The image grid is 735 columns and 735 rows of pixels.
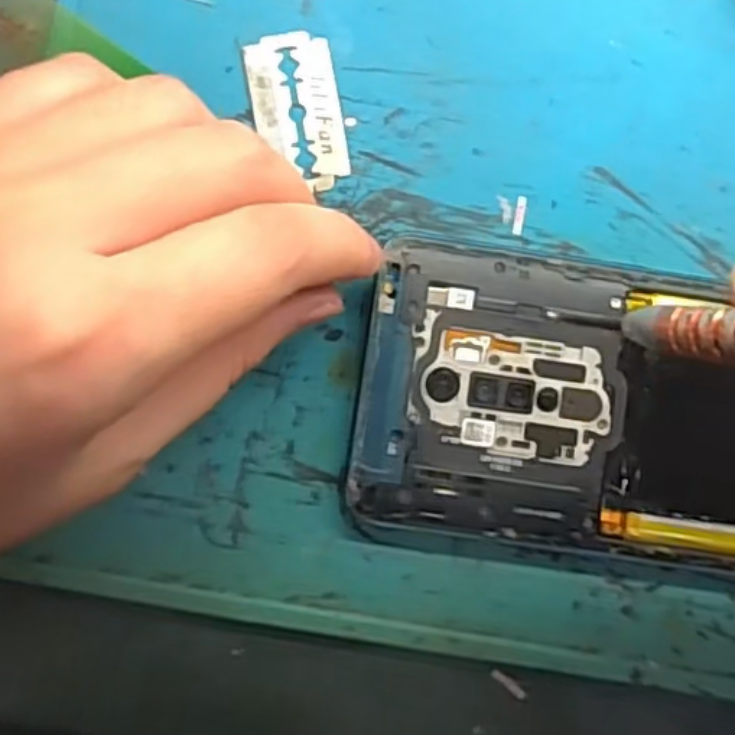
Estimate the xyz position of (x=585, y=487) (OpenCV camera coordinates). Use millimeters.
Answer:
(54, 28, 216)

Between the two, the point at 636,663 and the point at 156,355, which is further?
the point at 636,663

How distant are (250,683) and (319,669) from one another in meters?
0.018

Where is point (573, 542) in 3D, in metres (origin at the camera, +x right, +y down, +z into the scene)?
(0.051, 0.042, 0.217)

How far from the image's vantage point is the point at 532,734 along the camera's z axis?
23.0 centimetres

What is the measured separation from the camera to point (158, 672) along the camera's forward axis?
22.5 centimetres

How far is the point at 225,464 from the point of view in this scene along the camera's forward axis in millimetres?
216

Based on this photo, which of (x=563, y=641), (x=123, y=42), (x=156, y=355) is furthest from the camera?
(x=563, y=641)

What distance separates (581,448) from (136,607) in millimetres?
118

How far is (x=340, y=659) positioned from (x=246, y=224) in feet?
0.406

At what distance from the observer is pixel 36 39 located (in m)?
0.202

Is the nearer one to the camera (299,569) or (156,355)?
(156,355)

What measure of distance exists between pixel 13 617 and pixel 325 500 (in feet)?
0.273

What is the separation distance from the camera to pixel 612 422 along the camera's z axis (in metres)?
0.214

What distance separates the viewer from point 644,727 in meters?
0.231

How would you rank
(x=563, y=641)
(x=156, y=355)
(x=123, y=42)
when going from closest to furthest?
(x=156, y=355)
(x=123, y=42)
(x=563, y=641)

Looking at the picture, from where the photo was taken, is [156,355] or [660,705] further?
[660,705]

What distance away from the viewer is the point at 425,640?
22.2cm

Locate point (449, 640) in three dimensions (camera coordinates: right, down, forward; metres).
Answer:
(0.020, 0.067, 0.223)

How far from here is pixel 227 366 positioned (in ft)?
0.600

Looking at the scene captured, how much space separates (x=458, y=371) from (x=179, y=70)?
4.17 inches

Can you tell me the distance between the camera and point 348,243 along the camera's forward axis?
0.172m

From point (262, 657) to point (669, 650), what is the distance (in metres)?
0.104
